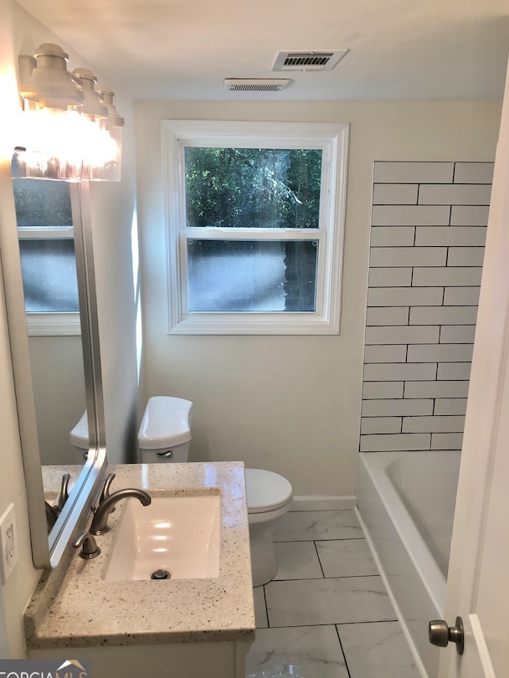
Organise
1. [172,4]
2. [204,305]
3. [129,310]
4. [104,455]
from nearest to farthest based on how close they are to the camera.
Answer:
[172,4] < [104,455] < [129,310] < [204,305]

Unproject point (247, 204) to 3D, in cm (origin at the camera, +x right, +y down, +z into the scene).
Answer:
(-4, -70, 283)

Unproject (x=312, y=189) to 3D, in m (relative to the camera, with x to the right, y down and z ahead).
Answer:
(0.30, -0.78, 2.84)

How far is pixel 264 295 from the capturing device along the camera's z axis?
295cm

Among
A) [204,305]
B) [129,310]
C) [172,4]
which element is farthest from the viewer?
[204,305]

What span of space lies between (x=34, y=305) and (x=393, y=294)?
2.01 metres

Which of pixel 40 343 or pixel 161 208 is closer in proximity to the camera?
pixel 40 343

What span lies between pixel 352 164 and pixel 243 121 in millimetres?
572

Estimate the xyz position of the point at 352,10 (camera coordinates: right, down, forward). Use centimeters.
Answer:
(23, -78, 129)

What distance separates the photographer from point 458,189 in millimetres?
2741

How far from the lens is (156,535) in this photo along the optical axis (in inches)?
70.6

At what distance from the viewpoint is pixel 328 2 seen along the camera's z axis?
1231mm

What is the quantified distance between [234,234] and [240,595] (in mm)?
1884

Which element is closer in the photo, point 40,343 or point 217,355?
point 40,343

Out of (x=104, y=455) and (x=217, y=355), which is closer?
(x=104, y=455)

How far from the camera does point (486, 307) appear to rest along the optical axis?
47.5 inches

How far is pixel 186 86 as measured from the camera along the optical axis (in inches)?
89.6

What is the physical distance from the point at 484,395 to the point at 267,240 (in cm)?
189

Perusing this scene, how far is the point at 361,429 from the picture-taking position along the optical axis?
120 inches

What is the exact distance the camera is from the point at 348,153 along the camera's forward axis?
2.69 meters

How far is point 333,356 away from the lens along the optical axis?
296cm

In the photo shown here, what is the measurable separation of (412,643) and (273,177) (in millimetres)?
2214

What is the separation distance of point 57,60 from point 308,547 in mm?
2489
